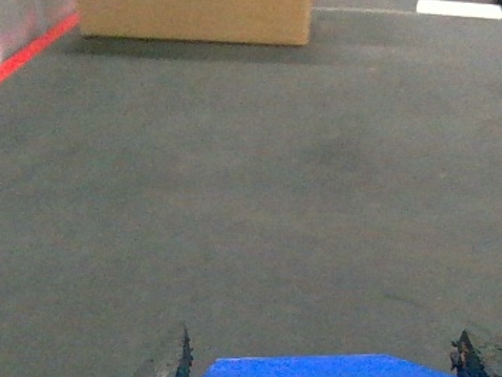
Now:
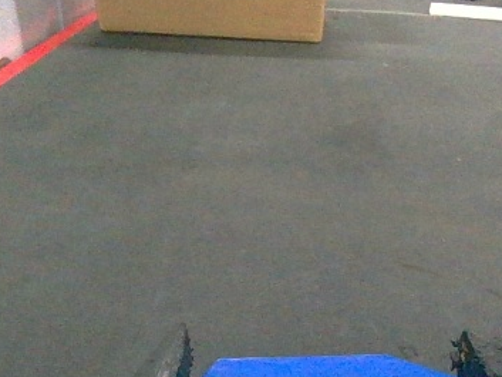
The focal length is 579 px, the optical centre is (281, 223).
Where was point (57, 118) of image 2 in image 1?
[36, 134]
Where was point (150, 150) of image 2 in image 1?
[130, 168]
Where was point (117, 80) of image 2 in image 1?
[98, 90]
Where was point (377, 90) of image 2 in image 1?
[363, 98]
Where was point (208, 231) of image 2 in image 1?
[189, 259]
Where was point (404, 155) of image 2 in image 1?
[390, 171]
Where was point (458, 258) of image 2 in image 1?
[443, 286]
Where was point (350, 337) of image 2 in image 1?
out of view
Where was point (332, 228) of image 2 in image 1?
[315, 254]
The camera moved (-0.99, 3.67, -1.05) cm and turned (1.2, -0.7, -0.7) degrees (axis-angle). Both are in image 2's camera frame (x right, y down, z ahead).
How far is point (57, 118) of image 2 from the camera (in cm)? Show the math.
In image 1: (36, 134)
Lens distortion: small
With the camera's turn undone = (36, 134) rotated by (-1.2, 0.7, 0.7) degrees = (46, 144)
Disparity in y = 144 - 118 = 26 px
Pixels from centre = 144 - 223 = -79 px
Depth = (focal length * move down - pixels from centre * move ahead) / disparity = (579 * 3.67 - (-79) * (-1.05)) / 26 = (2124.93 - 82.95) / 26 = 2041.98 / 26 = 78.5 cm
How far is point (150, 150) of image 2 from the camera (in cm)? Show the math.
In image 1: (130, 168)
Lens distortion: small
With the camera's turn undone = (130, 168) rotated by (-1.2, 0.7, 0.7) degrees = (138, 179)
Disparity in y = 179 - 150 = 29 px
Pixels from centre = 179 - 223 = -44 px
Depth = (focal length * move down - pixels from centre * move ahead) / disparity = (579 * 3.67 - (-44) * (-1.05)) / 29 = (2124.93 - 46.2) / 29 = 2078.73 / 29 = 71.7 cm
